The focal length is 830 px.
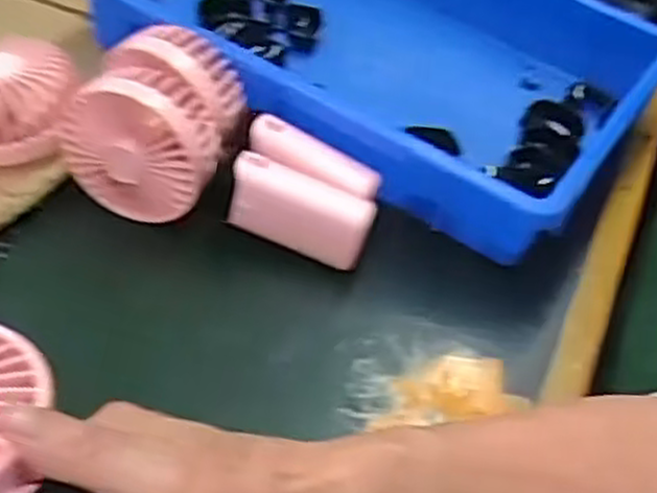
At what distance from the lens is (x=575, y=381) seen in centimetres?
44.1

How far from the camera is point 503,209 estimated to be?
0.450 metres

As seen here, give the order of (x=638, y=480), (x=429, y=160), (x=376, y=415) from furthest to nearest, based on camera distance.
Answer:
(x=429, y=160)
(x=376, y=415)
(x=638, y=480)

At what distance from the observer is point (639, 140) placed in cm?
59.3

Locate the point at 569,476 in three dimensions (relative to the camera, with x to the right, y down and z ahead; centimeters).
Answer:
(9.7, 9.3, 33.5)

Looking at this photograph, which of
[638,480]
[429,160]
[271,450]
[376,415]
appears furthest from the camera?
[429,160]

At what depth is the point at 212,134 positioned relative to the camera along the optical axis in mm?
475

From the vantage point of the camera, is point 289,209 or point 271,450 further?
point 289,209

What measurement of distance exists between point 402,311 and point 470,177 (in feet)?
0.274

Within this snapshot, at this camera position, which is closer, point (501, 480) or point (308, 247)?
point (501, 480)

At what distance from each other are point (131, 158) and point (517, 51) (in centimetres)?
32.3

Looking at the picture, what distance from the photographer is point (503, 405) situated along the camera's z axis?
0.418m

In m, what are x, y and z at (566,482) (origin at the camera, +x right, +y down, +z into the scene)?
(0.096, 0.095, 0.333)

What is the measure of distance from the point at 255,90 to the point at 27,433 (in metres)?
0.294

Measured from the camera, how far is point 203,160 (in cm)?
46.4

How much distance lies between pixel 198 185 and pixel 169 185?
1.7cm

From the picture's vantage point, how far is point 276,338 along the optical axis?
44.6cm

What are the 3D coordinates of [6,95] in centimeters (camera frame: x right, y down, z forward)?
(-18.5, -8.7, 47.4)

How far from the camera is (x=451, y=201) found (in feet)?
1.548

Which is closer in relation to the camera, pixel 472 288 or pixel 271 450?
pixel 271 450

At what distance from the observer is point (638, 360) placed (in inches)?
65.36

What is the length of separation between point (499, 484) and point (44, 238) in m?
0.297

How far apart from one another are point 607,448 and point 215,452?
0.549ft
